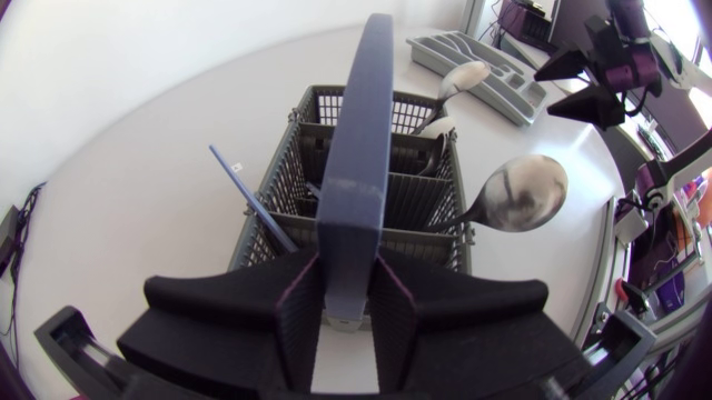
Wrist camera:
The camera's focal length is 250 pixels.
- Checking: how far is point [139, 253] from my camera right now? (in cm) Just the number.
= 24.5
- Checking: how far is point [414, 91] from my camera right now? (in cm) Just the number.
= 48.3
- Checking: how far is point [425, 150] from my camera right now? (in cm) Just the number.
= 27.1
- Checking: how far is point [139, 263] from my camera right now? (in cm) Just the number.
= 23.6
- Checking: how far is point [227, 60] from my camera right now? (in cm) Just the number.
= 56.3
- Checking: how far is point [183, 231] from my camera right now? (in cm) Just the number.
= 27.3
